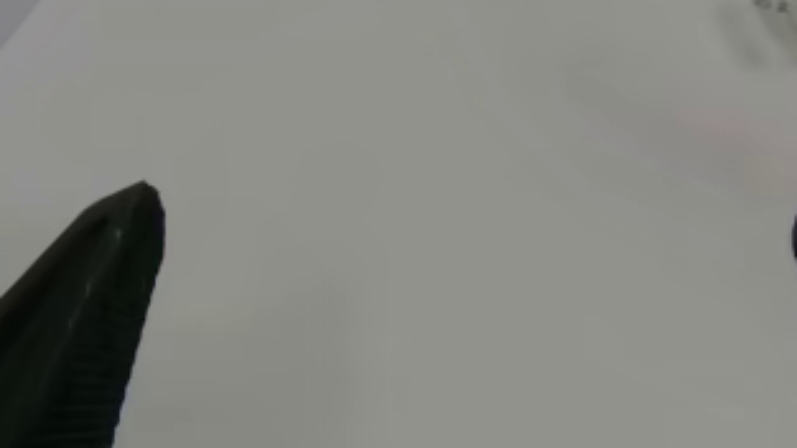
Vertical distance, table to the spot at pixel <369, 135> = 0 mm
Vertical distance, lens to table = 235 mm
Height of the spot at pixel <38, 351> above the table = 171 mm
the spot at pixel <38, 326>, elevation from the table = 171 mm
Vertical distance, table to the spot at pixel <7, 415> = 172 mm
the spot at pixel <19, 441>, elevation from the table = 172 mm
